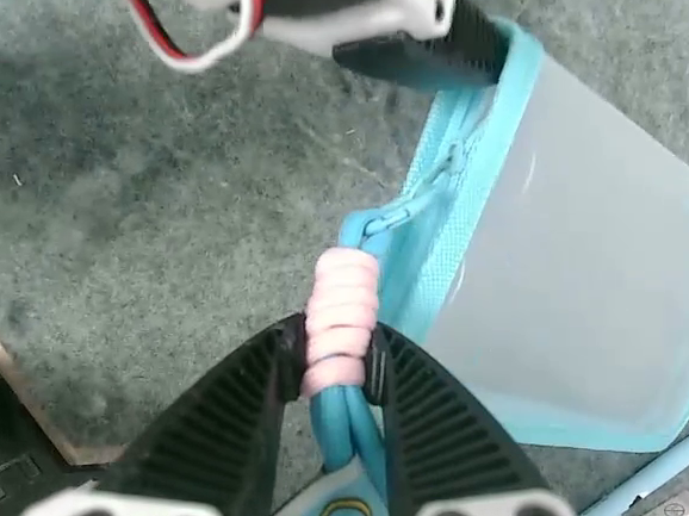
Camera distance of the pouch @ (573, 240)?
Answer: 9.9in
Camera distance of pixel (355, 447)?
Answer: 4.8in
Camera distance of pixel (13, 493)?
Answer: 9.6in
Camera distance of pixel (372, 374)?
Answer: 4.8in
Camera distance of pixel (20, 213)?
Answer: 9.1in
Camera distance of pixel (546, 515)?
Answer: 2.9in
